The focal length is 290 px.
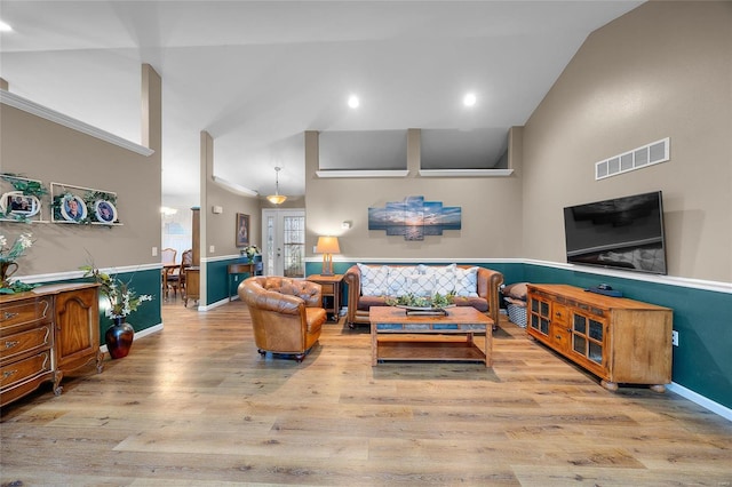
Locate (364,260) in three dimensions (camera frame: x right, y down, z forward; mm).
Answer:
(-32, 309, 5402)

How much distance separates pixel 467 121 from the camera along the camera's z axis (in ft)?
16.8

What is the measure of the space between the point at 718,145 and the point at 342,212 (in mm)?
4485

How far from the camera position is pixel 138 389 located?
258 centimetres

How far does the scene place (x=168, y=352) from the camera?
340 cm

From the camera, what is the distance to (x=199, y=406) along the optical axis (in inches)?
91.3

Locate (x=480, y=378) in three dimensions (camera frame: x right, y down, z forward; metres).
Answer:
(1.10, 1.30, 2.77)

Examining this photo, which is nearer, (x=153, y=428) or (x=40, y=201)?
(x=153, y=428)

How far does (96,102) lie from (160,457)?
5530 millimetres

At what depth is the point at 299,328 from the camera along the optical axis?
3.11 m

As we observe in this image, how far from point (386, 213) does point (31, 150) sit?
4.39 metres

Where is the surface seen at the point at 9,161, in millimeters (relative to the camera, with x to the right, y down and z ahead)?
(-3154, -724, 2566)

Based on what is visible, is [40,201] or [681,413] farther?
[40,201]

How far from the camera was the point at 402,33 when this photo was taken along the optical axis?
11.6 feet

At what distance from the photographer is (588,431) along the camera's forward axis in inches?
79.4

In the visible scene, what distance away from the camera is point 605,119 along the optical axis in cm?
338

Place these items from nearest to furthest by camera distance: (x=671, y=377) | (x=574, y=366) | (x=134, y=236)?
(x=671, y=377) → (x=574, y=366) → (x=134, y=236)

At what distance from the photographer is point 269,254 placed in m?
8.08

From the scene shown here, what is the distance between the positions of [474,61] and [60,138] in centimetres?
496

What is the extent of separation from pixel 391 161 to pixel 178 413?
5.60 metres

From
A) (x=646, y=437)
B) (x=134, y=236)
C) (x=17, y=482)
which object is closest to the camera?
(x=17, y=482)

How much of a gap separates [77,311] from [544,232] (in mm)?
5840
